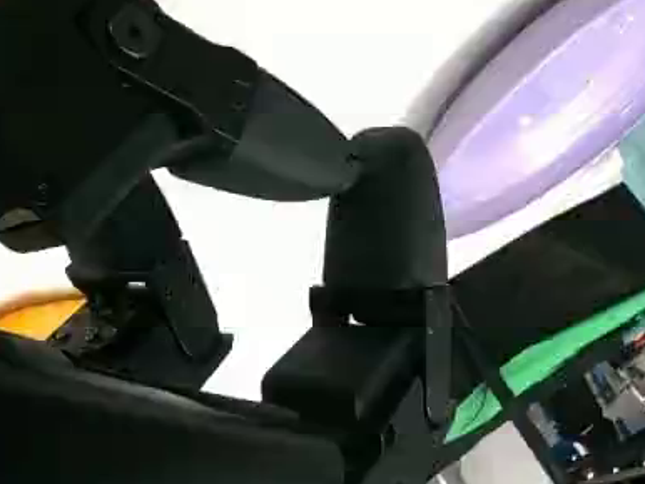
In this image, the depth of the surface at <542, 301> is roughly 92.2 centimeters.
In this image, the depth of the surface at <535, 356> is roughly 94.1 centimeters.
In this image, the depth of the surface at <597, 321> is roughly 94.3 centimeters.
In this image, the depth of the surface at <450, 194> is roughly 37.1 centimeters.
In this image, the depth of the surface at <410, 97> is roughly 27.7 centimeters.
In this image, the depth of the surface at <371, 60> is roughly 23.9 centimeters.
